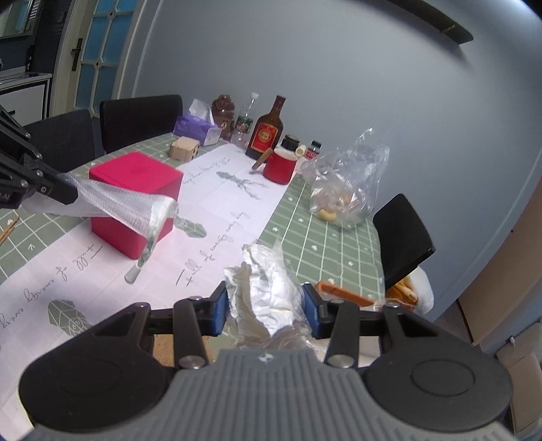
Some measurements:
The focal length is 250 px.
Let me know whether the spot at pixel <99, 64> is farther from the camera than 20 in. Yes
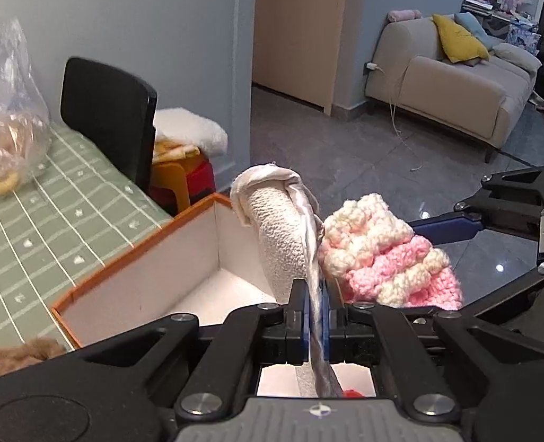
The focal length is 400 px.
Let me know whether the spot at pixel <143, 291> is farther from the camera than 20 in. No
